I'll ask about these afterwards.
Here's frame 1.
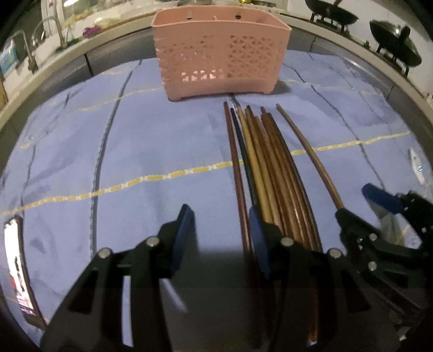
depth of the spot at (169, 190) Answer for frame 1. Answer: 5.2 inches.
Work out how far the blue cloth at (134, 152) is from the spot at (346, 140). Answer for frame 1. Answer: 10.0 inches.
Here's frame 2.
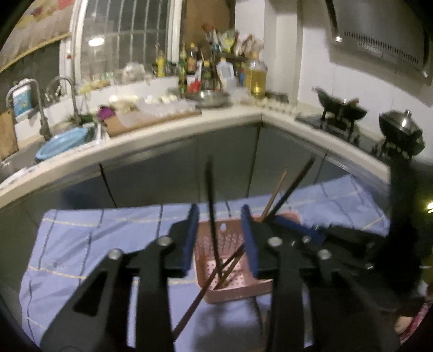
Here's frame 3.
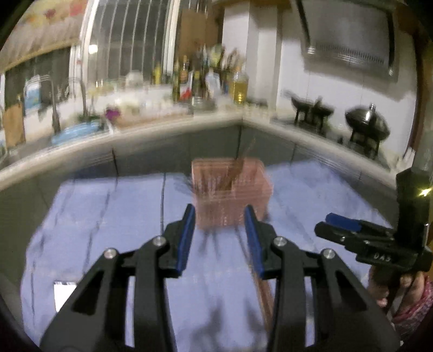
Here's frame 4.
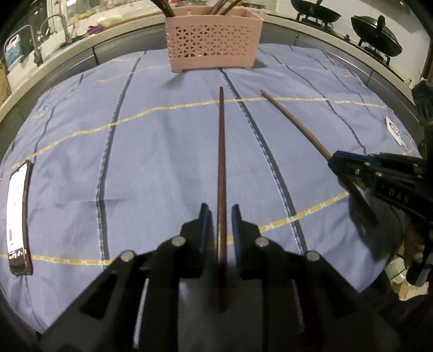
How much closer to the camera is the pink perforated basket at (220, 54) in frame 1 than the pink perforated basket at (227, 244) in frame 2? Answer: 3.7 inches.
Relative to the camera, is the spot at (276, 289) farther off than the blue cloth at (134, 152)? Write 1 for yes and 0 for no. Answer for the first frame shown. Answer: 0
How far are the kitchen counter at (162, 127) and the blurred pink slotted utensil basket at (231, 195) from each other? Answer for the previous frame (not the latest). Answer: 19.5 inches.
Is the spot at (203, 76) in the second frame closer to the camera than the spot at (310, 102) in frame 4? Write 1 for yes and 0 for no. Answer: 0
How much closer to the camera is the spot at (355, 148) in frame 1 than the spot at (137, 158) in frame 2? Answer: 13.1 inches.
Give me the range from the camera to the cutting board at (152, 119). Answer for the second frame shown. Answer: 22.1 inches.
